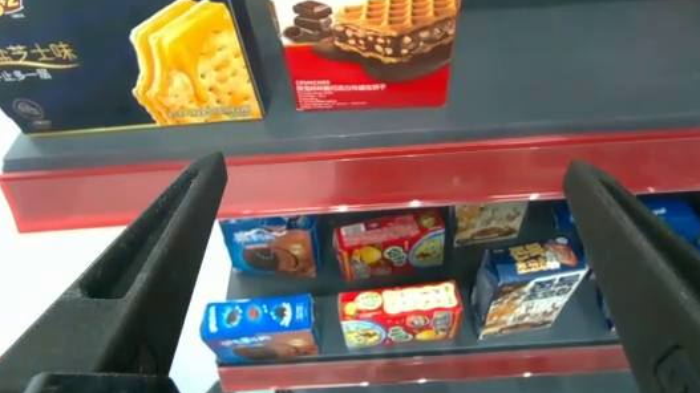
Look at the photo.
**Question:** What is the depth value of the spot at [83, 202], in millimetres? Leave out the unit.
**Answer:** 266

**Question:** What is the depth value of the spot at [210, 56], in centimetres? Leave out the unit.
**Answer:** 23.6

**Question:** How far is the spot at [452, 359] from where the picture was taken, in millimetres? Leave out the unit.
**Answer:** 532

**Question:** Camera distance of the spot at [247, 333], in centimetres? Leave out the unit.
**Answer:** 49.2

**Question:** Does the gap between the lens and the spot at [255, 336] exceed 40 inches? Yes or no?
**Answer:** no

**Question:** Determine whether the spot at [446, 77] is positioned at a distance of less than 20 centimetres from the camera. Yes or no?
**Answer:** no

